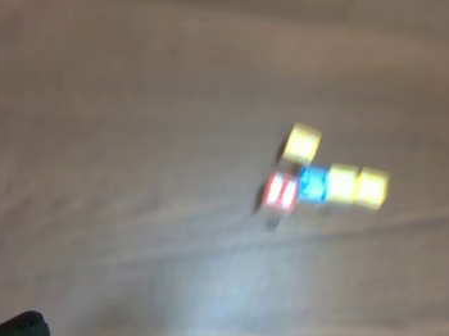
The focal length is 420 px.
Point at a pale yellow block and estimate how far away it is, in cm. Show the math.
Pixel: (341, 187)
Edge pixels: (340, 201), (344, 165)
Size in the image = sqrt((344 - 340)**2 + (201 - 165)**2) = 36 px
Physical size ~ 3.8 cm
Distance = focal length * physical size / size in the image = 420 * 3.8 / 36 = 44.3 cm
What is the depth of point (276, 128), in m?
0.461
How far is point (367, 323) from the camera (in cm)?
41.0
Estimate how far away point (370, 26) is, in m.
0.541
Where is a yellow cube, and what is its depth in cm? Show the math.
Pixel: (372, 180)
Edge pixels: (370, 207), (373, 169)
Size in the image = sqrt((373 - 370)**2 + (207 - 169)**2) = 38 px
Physical size ~ 4.0 cm
Distance = focal length * physical size / size in the image = 420 * 4.0 / 38 = 44.2 cm
